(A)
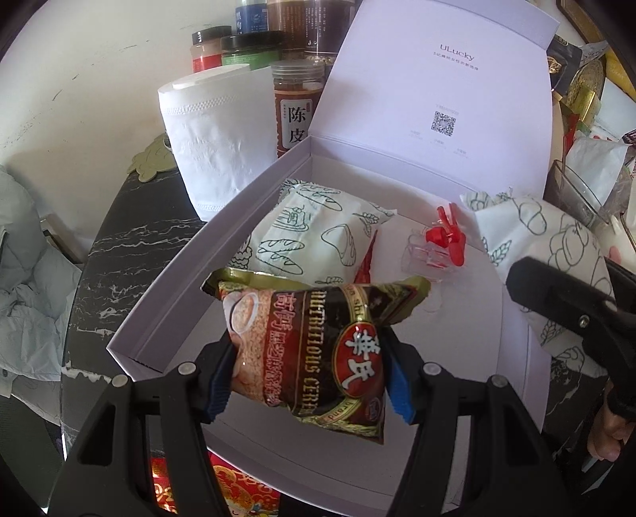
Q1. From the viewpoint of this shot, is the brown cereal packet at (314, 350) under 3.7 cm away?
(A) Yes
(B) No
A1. B

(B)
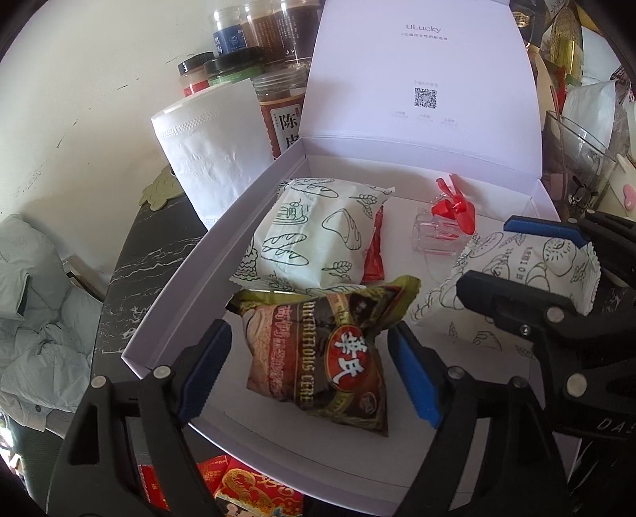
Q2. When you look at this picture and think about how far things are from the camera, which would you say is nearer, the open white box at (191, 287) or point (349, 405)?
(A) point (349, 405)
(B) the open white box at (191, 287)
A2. A

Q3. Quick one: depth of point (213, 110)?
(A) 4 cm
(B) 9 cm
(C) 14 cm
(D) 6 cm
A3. C

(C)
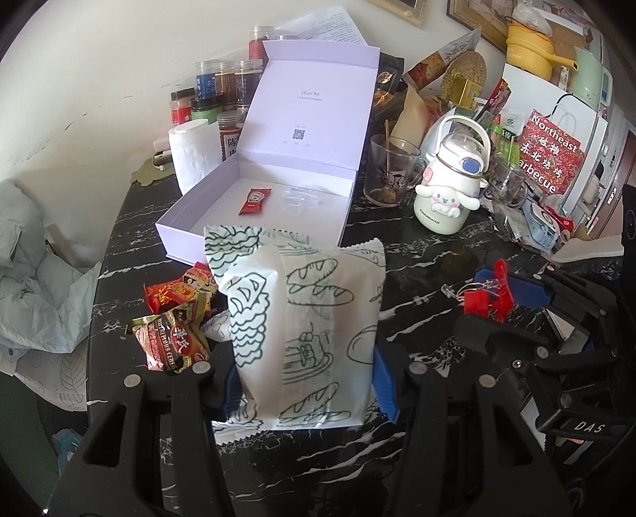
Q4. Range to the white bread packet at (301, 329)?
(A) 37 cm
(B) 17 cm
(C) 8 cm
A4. C

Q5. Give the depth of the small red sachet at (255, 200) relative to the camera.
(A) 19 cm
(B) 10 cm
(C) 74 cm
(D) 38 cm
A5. D

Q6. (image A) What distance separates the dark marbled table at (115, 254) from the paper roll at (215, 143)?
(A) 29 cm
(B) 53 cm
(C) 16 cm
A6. C

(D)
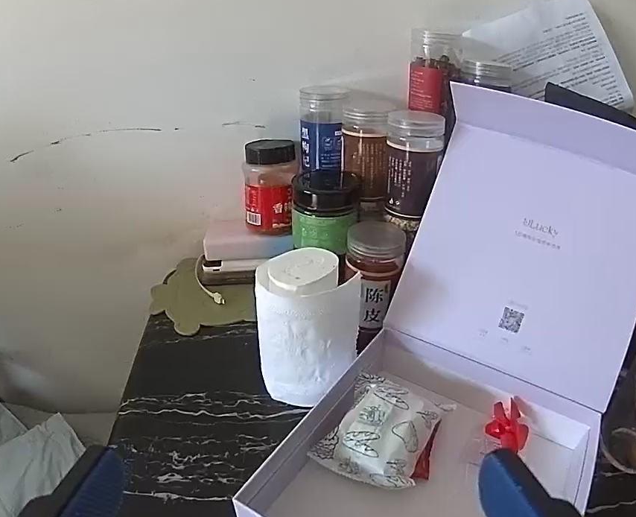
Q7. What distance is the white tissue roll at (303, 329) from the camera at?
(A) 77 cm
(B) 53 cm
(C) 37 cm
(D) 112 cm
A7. C

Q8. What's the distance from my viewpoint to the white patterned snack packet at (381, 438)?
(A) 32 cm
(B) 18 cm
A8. A

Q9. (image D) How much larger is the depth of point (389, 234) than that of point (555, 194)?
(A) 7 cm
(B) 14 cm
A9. A

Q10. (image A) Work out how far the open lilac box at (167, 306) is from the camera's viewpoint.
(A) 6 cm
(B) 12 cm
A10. B

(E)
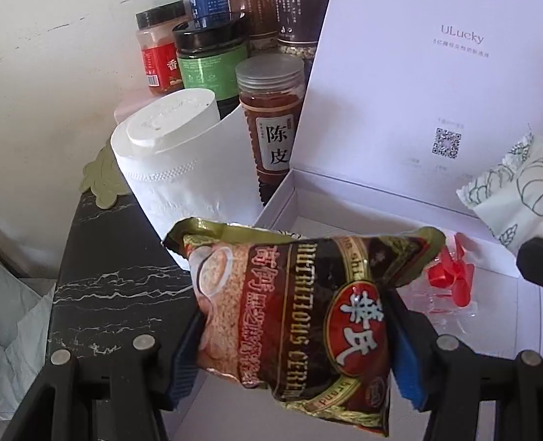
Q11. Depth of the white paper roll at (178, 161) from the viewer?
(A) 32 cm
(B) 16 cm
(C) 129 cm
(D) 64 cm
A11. B

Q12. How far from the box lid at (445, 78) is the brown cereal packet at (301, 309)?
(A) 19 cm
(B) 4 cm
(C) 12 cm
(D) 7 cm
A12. A

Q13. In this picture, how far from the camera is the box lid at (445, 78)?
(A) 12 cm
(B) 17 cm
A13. B

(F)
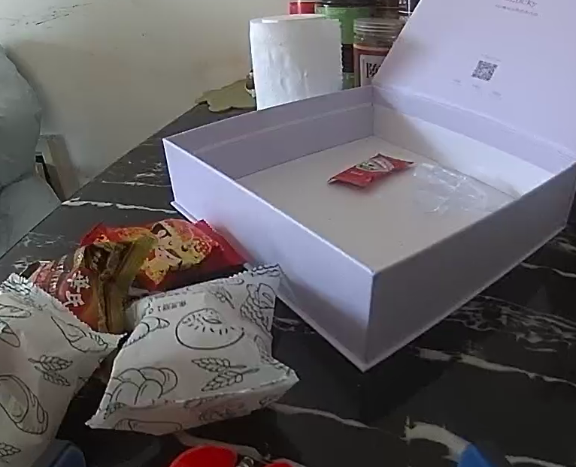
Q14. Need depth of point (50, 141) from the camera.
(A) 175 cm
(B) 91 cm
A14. B

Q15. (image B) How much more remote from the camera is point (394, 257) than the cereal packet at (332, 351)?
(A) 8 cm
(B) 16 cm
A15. A

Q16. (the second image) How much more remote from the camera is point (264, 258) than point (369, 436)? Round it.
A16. 4 cm.

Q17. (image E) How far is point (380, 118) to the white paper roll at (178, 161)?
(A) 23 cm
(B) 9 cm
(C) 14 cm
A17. C

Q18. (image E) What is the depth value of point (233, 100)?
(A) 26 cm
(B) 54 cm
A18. A

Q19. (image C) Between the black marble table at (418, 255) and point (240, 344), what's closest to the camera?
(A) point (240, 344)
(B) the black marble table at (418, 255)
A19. A

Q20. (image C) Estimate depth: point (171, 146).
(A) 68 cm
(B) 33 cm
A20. B

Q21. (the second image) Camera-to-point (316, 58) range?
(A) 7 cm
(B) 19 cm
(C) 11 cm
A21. B

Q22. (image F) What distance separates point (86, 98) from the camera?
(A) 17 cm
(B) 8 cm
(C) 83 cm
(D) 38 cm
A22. C

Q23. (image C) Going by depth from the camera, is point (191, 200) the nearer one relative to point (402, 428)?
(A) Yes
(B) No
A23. B

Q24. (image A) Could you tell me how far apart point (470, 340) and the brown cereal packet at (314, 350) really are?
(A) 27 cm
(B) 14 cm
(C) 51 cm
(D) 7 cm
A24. B

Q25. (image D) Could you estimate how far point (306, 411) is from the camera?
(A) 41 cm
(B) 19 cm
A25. A

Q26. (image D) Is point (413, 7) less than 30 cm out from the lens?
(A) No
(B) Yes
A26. A

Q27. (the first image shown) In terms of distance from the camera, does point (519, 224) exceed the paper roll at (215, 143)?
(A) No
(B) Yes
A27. A

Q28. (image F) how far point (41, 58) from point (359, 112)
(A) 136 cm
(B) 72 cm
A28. B

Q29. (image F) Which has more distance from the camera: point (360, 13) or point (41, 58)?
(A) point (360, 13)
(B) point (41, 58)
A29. B

